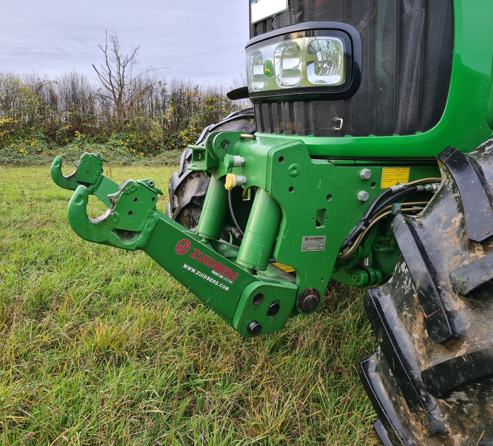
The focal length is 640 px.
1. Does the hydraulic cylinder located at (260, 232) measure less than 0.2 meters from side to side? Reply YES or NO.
YES
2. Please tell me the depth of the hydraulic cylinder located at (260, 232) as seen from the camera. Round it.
Its depth is about 2.0 meters.
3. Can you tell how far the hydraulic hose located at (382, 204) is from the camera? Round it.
It's about 2.1 meters away.
